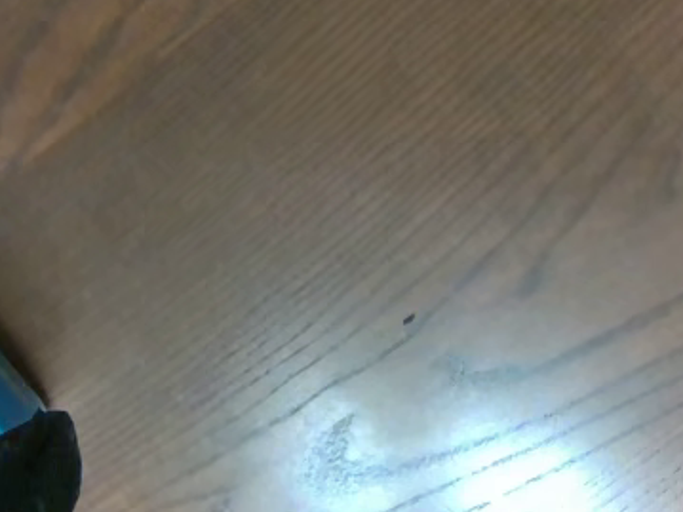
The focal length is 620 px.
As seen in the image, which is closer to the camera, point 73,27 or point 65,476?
point 65,476

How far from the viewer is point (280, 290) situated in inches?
11.27

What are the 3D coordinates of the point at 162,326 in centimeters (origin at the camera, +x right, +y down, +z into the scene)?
(-8.2, 3.2, 29.4)

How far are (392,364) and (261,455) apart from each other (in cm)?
7.9

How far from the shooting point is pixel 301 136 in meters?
0.271

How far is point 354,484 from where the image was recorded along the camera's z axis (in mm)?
305

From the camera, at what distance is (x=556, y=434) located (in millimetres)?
292

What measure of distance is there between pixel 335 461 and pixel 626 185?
188 millimetres

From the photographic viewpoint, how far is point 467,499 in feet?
0.993

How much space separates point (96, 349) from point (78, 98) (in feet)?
0.377

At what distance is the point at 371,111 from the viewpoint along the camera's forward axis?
0.874ft

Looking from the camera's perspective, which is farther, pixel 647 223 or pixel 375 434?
pixel 375 434

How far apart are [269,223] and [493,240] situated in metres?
0.101

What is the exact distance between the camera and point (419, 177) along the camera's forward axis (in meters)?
0.271

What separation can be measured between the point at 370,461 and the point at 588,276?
0.447 feet

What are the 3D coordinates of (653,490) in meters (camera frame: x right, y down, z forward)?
(0.154, 0.115, 0.295)

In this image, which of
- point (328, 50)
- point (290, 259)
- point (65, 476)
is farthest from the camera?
point (290, 259)

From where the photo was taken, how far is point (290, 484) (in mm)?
307

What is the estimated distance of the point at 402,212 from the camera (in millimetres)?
275

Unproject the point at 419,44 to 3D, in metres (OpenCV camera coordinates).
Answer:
(0.034, -0.090, 0.259)

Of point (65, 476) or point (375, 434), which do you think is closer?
point (65, 476)

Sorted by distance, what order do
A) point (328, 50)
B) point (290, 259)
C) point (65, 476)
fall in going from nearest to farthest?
point (65, 476), point (328, 50), point (290, 259)

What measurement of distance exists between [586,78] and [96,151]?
0.217 metres
